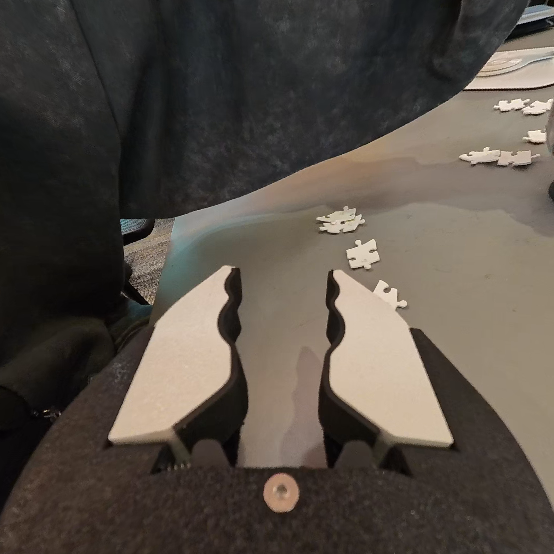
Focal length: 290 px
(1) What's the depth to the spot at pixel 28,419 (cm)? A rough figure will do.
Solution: roughly 19 centimetres
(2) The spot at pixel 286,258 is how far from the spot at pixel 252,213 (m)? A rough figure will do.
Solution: roughly 0.12 metres
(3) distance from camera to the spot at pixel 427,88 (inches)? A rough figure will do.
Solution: roughly 10 inches
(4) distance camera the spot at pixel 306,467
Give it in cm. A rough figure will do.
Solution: roughly 15 centimetres
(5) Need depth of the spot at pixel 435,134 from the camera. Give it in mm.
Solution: roughly 393 millimetres
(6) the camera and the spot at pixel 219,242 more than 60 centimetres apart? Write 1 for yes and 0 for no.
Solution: 0
